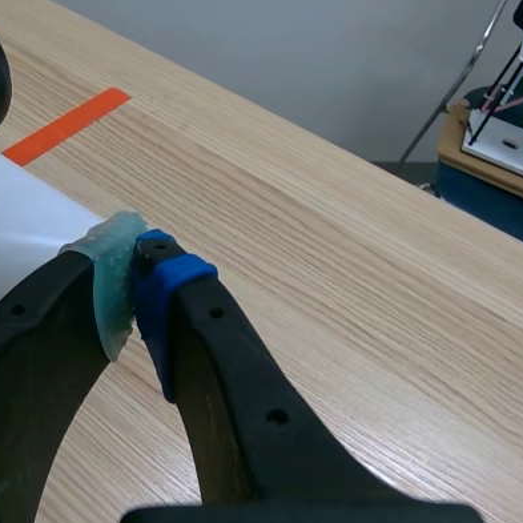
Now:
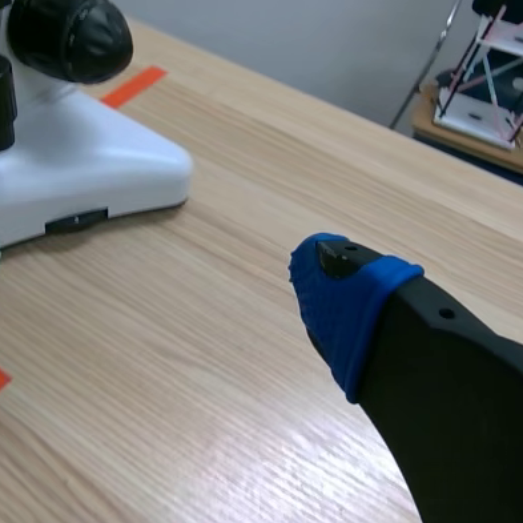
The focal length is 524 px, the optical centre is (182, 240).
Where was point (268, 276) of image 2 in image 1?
hidden
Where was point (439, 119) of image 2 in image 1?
[469, 146]
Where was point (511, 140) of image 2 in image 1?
out of view
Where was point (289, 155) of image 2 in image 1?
[279, 224]
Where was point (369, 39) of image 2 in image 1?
[392, 49]
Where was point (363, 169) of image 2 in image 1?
[381, 249]
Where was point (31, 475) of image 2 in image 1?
out of view
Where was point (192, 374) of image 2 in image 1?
out of view
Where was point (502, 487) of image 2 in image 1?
on the gripper
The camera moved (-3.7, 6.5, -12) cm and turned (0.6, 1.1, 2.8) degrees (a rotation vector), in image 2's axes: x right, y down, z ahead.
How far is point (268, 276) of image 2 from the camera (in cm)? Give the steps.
Same point in image 1: hidden, so can't triangulate
Estimated depth ~ 35.7 cm
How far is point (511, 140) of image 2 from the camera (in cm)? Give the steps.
Same point in image 1: out of view, so can't triangulate
Estimated depth ~ 99.1 cm
